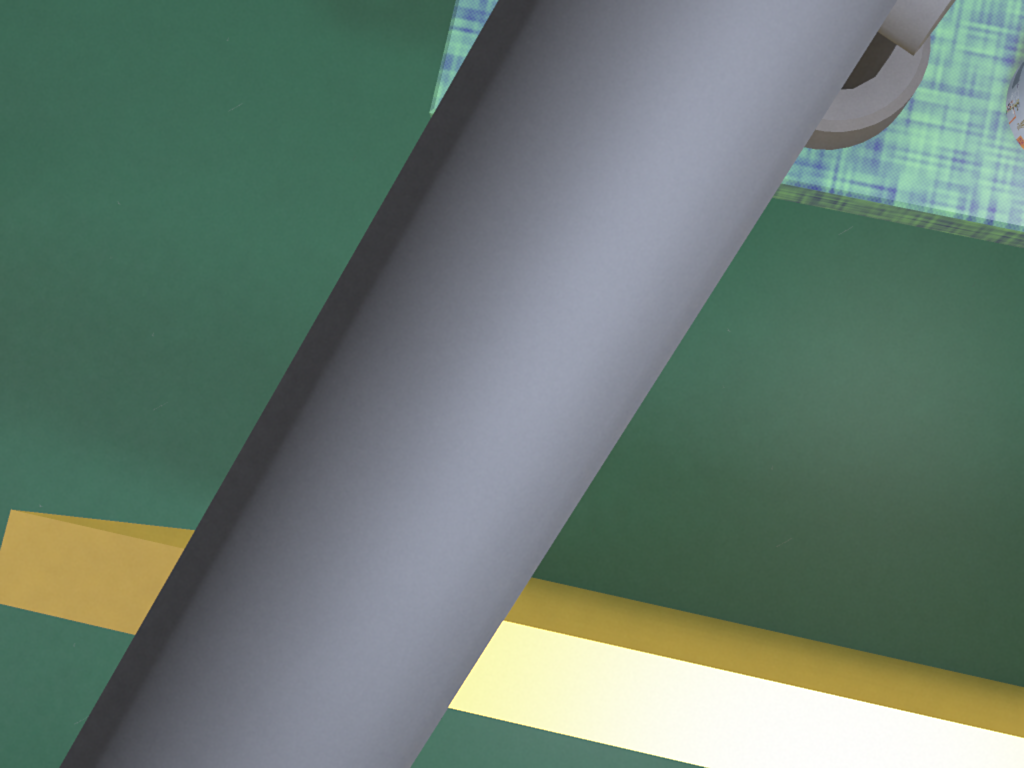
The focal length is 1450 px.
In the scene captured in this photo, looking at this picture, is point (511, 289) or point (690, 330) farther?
point (690, 330)

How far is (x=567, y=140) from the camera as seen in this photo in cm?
18.9

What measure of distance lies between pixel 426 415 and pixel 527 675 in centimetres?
12.3

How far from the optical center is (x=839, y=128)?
63.1cm

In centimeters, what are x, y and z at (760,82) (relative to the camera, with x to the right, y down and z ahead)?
(3.2, -3.9, 18.8)

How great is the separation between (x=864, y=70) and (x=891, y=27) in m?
0.09

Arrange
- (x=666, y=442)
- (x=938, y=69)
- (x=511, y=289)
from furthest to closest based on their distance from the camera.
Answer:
(x=666, y=442) > (x=938, y=69) > (x=511, y=289)

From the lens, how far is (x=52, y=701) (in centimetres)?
134.4

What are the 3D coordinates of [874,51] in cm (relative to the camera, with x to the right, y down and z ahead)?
(14.6, -13.4, 58.5)

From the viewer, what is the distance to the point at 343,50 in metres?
1.41

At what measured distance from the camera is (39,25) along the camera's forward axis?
1.43 metres

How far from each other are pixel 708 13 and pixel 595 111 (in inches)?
0.74

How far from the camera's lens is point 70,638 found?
4.431 feet

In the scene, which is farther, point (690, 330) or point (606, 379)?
point (690, 330)

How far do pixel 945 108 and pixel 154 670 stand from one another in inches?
21.27

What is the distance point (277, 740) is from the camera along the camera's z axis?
208mm

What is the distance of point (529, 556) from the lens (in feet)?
0.70

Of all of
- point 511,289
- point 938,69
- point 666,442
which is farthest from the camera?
point 666,442

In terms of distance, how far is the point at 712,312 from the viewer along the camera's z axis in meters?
1.36

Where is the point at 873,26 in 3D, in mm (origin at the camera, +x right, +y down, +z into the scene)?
(50, -49, 200)

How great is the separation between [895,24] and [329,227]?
92.8 cm

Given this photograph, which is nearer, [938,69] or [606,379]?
[606,379]

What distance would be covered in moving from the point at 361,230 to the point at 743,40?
47.99 inches
